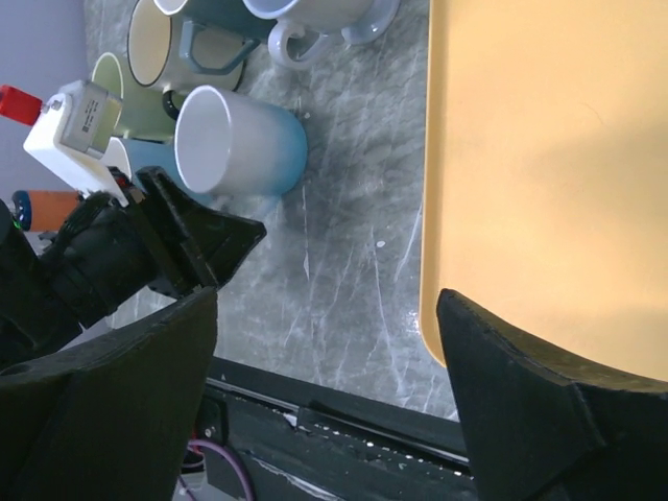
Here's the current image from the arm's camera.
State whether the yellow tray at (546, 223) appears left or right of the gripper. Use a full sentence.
Relative to the gripper, the yellow tray is on the right.
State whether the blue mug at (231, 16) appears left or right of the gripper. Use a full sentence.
Relative to the gripper, the blue mug at (231, 16) is on the left.
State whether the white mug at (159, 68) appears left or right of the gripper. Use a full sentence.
Relative to the gripper, the white mug at (159, 68) is on the left.
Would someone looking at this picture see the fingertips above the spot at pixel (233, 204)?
No.
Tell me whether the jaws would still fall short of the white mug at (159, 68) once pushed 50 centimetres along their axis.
no
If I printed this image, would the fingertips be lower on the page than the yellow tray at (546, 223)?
Yes.
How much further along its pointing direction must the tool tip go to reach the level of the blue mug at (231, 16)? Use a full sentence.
The approach depth from the fingertips to the blue mug at (231, 16) is about 27.0 centimetres.
